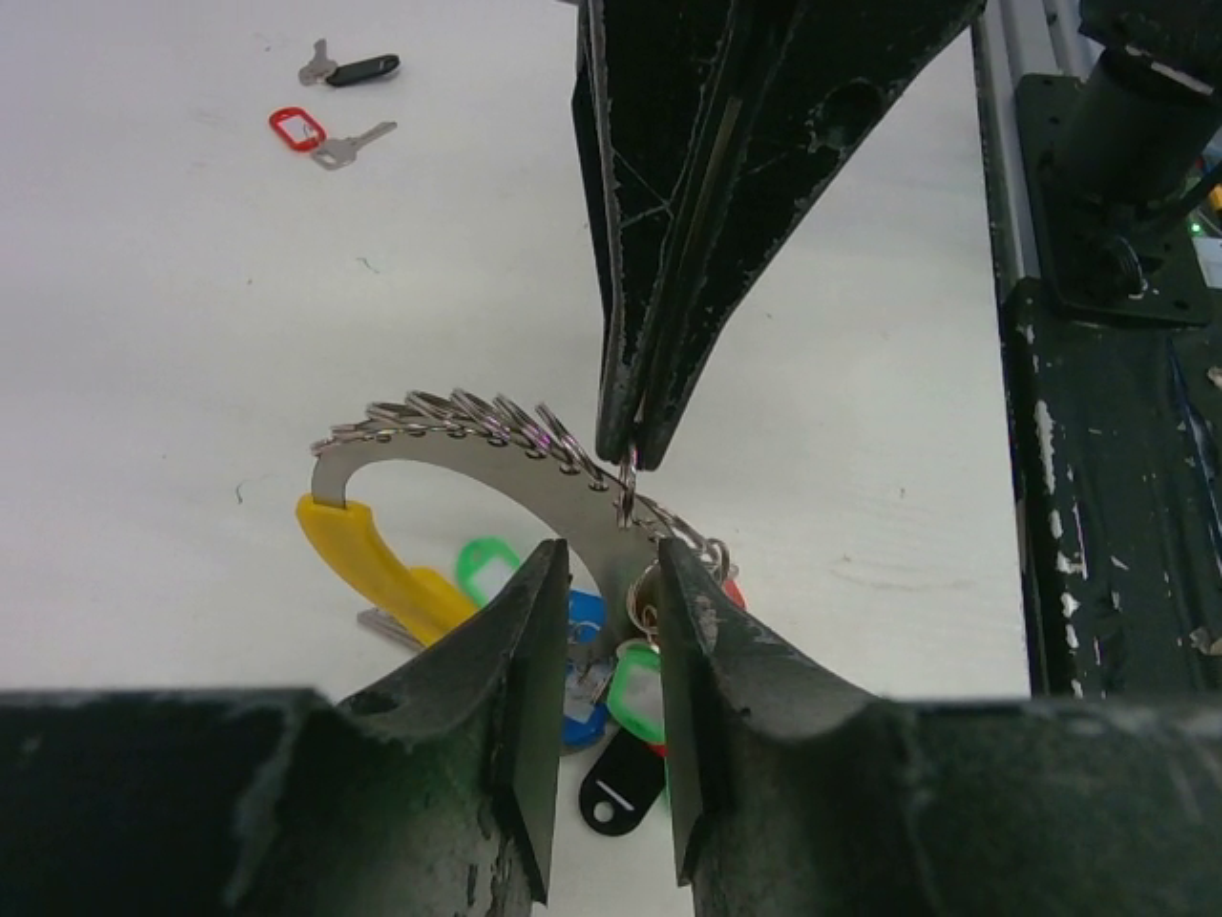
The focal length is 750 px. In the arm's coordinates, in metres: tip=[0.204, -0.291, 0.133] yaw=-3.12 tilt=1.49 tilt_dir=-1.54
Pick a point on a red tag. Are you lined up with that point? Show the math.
Red tag: at (294, 125)
Where the gripper would land, going straight down: (621, 627)
Offset right in the picture: about -0.195 m
Offset up in the picture: about 0.342 m
Picture right, in the arm's axes = (cos(yaw), sin(yaw)) = (cos(-3.12), sin(-3.12)) = (-1.000, -0.022)
Picture up, in the arm's axes = (-sin(yaw), cos(yaw)) = (0.022, -1.000)
Move = offset right * picture right + offset up * picture up = -0.195 * (-1.000, -0.022) + 0.342 * (0.022, -1.000) = (0.203, -0.338) m
New position = tip + move = (0.204, -0.291) + (0.203, -0.338) = (0.407, -0.629) m
Length of the move = sqrt(0.203^2 + (-0.338)^2) = 0.394 m
Lined up (within 0.02 m)? 0.394 >= 0.02, so no
